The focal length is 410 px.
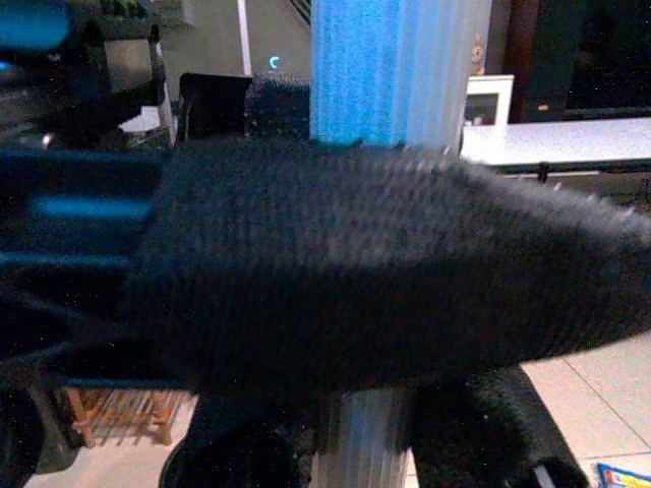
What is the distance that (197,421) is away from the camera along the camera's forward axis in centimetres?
6.7

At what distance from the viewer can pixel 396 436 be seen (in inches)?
3.13

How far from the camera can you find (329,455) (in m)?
0.077

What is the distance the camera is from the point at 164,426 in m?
0.936

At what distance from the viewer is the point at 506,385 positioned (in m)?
0.062

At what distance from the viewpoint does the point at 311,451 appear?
0.069m

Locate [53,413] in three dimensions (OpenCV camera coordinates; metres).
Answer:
(-0.604, 0.383, 0.912)

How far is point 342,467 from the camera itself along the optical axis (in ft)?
0.262

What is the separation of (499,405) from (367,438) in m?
0.029

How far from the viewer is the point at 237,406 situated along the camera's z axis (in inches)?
2.55

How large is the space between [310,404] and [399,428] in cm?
1.9

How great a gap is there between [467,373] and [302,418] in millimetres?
28

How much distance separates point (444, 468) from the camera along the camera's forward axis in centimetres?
6.6

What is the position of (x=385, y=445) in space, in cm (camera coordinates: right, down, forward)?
(1.2, 4.0, 8.0)

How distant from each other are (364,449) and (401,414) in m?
0.011

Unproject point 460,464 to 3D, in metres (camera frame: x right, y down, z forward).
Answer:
(0.021, 0.034, 0.062)
